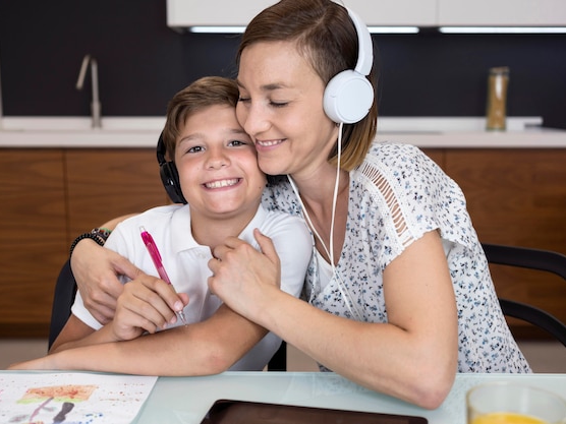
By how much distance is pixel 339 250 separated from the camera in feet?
4.13

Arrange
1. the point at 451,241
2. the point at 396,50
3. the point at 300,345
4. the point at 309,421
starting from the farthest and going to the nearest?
1. the point at 396,50
2. the point at 451,241
3. the point at 300,345
4. the point at 309,421

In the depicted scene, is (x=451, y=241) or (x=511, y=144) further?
(x=511, y=144)

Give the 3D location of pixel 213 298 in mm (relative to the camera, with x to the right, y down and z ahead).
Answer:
(-136, 168, 1251)

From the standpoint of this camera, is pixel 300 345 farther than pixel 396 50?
No

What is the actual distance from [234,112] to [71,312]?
502 millimetres

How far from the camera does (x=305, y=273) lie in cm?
128

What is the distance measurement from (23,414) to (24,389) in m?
0.08

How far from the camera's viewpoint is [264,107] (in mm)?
1107

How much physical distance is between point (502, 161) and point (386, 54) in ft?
2.92

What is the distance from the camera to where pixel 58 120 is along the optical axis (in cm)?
336

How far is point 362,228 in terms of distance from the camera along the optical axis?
1.14 metres

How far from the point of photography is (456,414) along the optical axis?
0.81m

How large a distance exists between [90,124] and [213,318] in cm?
256

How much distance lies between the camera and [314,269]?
128 centimetres

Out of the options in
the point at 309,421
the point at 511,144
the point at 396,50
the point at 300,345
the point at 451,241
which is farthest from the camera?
the point at 396,50

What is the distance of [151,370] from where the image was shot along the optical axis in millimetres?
915

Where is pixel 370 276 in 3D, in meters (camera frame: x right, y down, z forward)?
(0.16, 0.12, 1.19)

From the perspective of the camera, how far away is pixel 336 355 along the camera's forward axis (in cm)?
89

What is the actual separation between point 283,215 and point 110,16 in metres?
2.37

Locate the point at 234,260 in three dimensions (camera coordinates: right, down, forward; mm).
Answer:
(-75, 75, 994)

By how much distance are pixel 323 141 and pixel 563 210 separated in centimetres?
198

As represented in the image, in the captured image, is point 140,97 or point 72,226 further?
point 140,97
